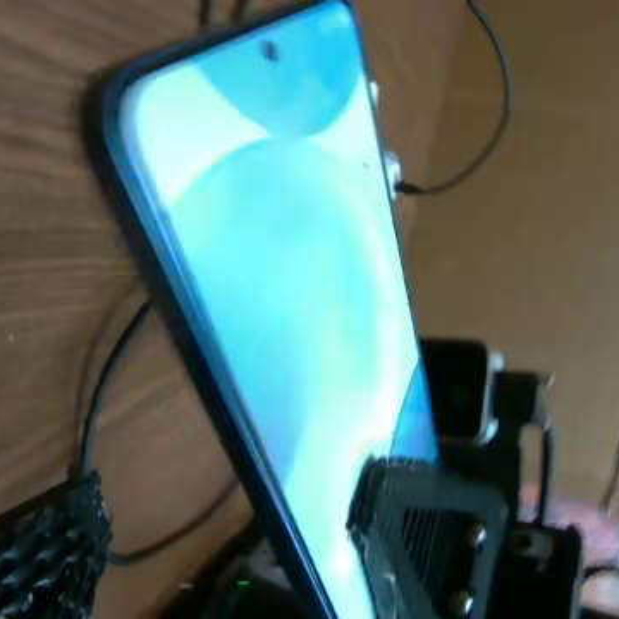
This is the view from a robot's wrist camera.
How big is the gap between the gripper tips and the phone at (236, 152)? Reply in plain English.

That's about 62 mm.

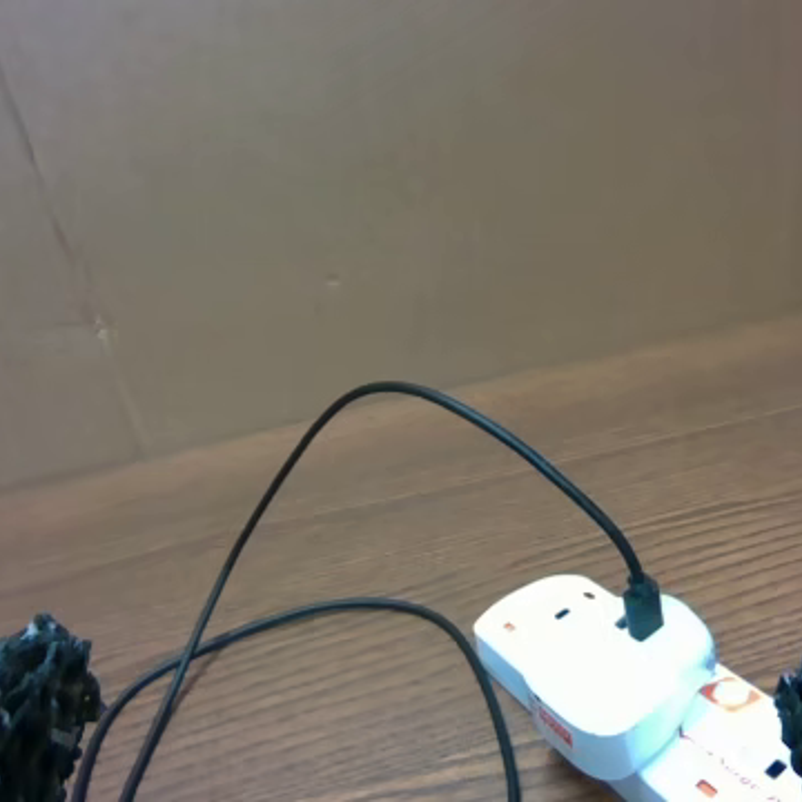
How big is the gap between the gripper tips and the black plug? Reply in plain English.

That's about 184 mm.

